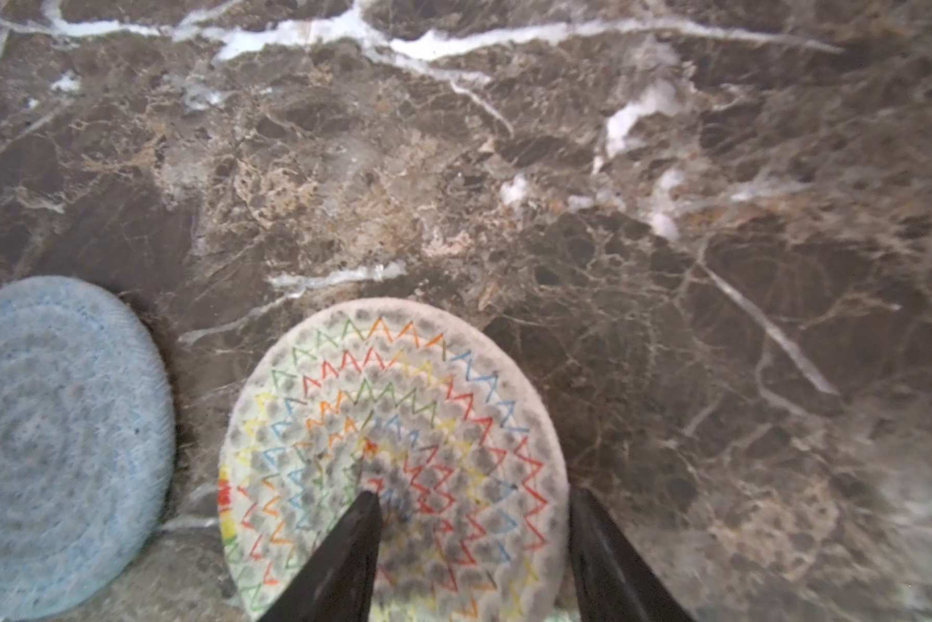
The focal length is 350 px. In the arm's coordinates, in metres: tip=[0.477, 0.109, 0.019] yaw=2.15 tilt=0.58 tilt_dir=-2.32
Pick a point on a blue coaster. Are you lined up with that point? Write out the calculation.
Blue coaster: pixel (75, 405)
Where the gripper would land: (466, 509)
Gap right in the image ≈ -0.131 m
Gap up in the image ≈ 0.024 m
Image right, in the arm's axes = (cos(yaw), sin(yaw)) = (cos(2.15), sin(2.15)) = (-0.547, 0.837)
Image up, in the arm's axes = (-sin(yaw), cos(yaw)) = (-0.837, -0.547)
Move = gap right × image right + gap up × image up = -0.131 × (-0.547, 0.837) + 0.024 × (-0.837, -0.547) = (0.052, -0.123) m
Target = tip + move = (0.477, 0.109) + (0.052, -0.123) = (0.529, -0.014) m
Distance to move = √(0.052² + (-0.123)²) = 0.134 m
Lined up (within 0.02 m)? 0.134 ≥ 0.02, so no
